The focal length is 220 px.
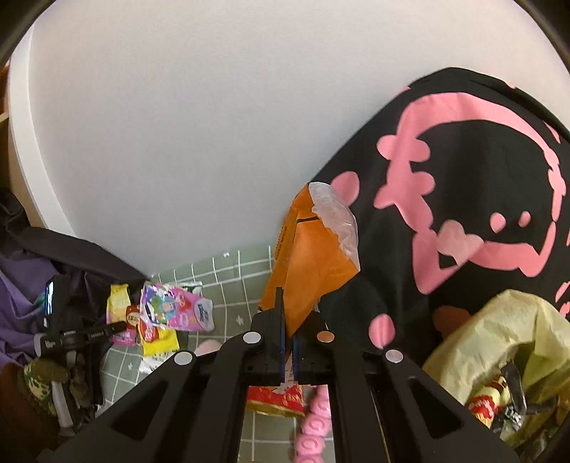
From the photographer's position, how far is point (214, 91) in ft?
0.65

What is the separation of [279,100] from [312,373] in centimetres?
24.2

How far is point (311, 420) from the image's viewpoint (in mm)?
176

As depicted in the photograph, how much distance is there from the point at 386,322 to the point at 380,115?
0.21m

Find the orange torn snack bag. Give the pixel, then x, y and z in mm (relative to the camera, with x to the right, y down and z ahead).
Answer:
(314, 256), at (12, 7, 90)

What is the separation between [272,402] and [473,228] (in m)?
0.26

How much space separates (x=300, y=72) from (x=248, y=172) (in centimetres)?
13.6

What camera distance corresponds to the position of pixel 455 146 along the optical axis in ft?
0.52

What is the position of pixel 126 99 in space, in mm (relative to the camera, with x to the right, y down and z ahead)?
(-207, -183, 188)

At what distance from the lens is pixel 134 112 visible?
20.1 cm

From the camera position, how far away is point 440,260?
7.29 inches

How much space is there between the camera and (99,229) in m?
0.32

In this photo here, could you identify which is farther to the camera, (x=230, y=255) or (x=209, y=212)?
(x=230, y=255)

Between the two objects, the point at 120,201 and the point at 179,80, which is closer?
the point at 179,80

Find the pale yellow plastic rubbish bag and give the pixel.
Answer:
(499, 331)

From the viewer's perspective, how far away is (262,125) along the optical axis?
0.735 ft

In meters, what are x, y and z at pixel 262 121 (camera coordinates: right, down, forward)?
(-0.025, -0.131, 0.221)

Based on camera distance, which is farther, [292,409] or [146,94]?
[146,94]

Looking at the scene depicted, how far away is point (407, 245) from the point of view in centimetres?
21.1
